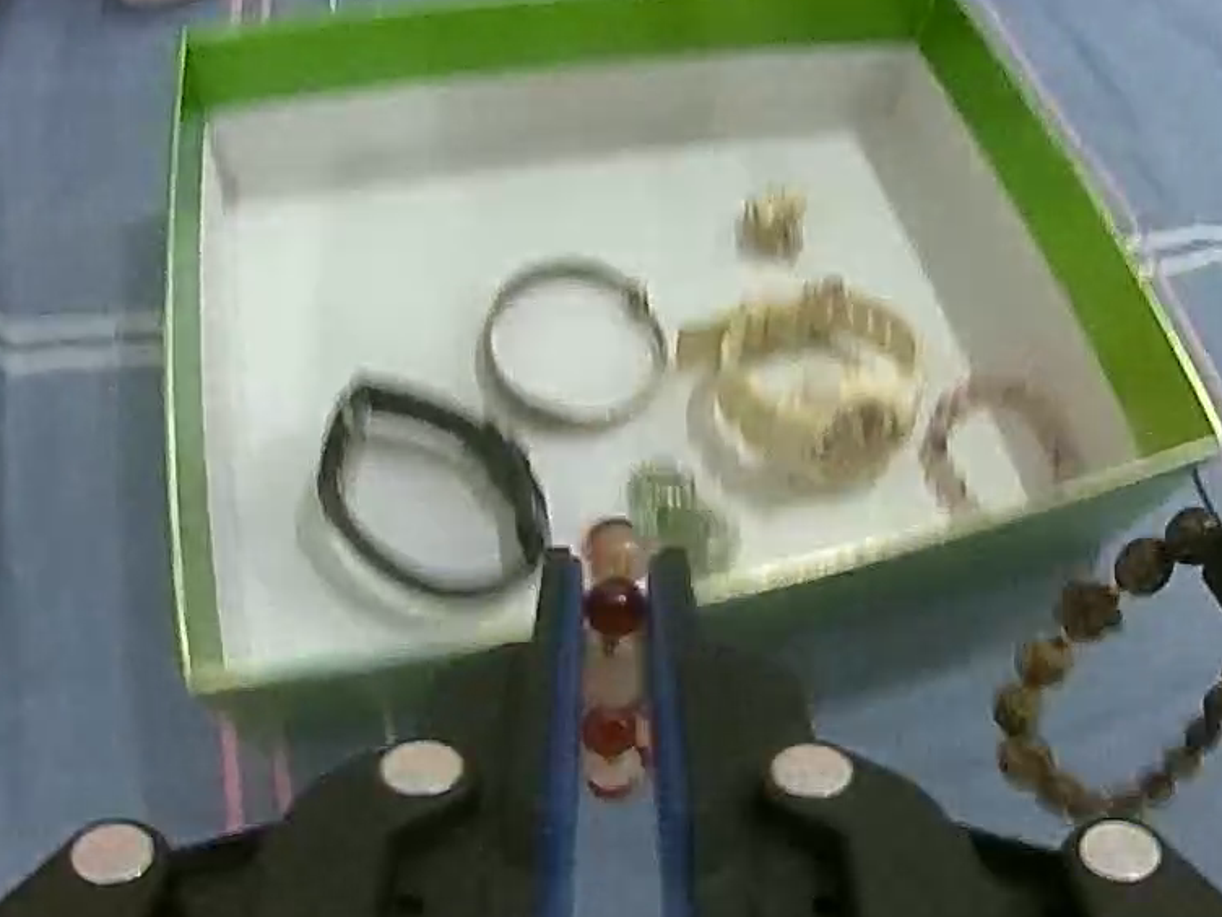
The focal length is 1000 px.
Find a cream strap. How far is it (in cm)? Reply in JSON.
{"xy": [836, 430], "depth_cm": 27.9}
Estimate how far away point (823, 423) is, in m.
0.277
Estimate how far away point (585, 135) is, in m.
0.367
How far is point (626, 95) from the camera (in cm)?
35.7
